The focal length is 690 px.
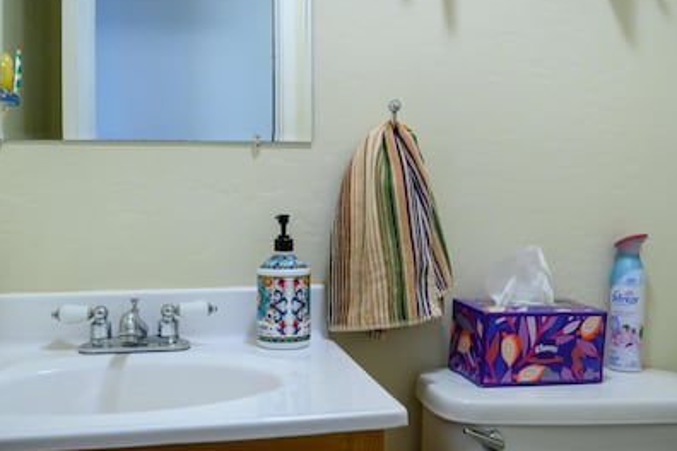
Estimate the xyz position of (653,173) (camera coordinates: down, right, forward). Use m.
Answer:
(-0.10, 0.61, 1.34)

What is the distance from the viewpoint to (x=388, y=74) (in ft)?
4.08

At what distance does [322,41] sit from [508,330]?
594 millimetres

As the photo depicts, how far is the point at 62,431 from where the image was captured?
729 millimetres

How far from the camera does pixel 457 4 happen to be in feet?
4.14

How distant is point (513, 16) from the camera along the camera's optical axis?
128 centimetres

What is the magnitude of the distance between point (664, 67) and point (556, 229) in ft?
1.27

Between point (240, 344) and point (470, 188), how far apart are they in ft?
1.66

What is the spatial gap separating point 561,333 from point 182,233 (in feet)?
2.17

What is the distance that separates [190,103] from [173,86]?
4 cm

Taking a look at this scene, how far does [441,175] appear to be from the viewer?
4.17 ft

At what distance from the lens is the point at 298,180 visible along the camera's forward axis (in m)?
1.22

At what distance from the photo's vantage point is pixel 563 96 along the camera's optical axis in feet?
4.28

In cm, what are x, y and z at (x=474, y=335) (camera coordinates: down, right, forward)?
(18, 23, 117)

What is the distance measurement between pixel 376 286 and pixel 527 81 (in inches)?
19.6

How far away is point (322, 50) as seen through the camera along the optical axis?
1222 mm

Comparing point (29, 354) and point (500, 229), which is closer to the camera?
point (29, 354)

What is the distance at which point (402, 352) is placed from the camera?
1270 mm

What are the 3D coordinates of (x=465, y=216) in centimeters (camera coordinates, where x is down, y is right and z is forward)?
(-2, 24, 128)
